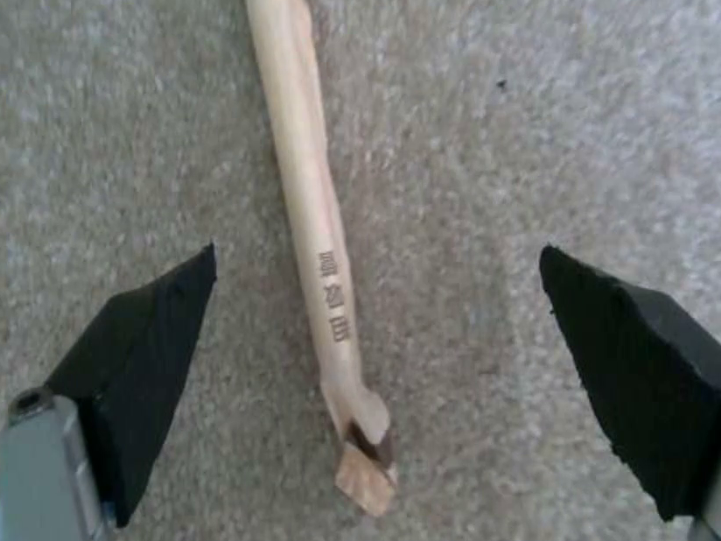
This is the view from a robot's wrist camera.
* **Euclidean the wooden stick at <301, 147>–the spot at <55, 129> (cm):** 9.0
